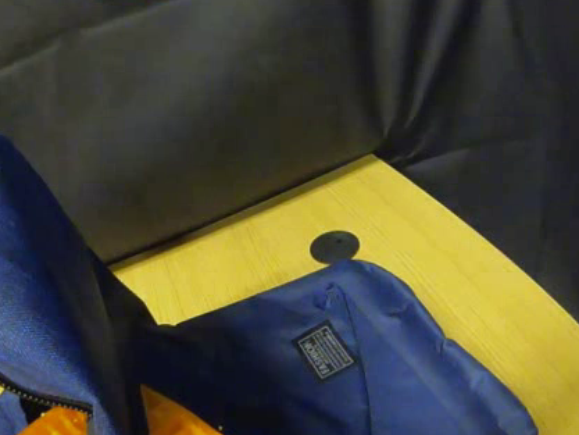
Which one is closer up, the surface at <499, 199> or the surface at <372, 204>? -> The surface at <372, 204>.
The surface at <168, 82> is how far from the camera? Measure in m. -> 0.413 meters.
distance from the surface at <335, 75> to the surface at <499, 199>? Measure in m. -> 0.354 meters.
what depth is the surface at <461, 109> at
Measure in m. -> 0.597 meters.
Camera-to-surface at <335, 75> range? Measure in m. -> 0.501 meters.
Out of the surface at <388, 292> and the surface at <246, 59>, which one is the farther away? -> The surface at <246, 59>.
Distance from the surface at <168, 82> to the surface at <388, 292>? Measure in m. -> 0.301 meters.
